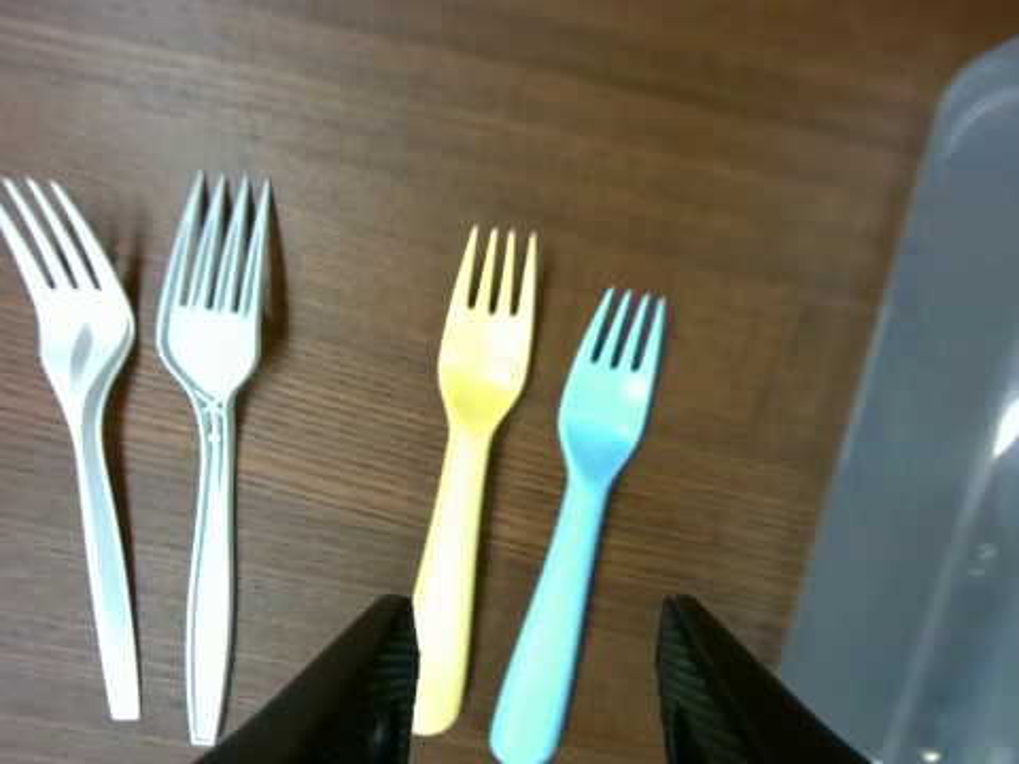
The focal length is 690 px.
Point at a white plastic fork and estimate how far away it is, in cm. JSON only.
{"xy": [215, 285], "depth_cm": 19.2}
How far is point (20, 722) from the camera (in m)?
0.22
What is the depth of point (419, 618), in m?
0.22
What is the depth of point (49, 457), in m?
0.21
